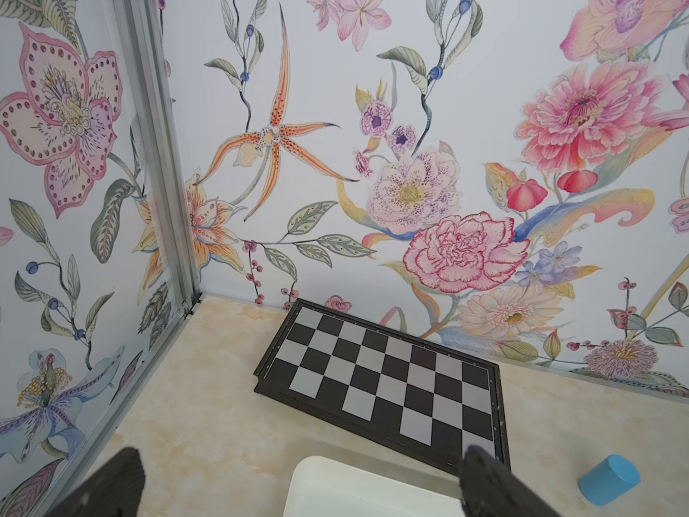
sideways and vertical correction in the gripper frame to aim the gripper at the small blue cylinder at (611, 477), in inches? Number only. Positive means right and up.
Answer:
(13.1, -9.7)
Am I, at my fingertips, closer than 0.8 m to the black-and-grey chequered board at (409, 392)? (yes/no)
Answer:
Yes.
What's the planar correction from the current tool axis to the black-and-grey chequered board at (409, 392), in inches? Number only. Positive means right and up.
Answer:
(5.4, -8.8)
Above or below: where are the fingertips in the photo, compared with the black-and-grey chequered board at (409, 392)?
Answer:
Below.
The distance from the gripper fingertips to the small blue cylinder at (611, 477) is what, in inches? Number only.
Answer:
17.5
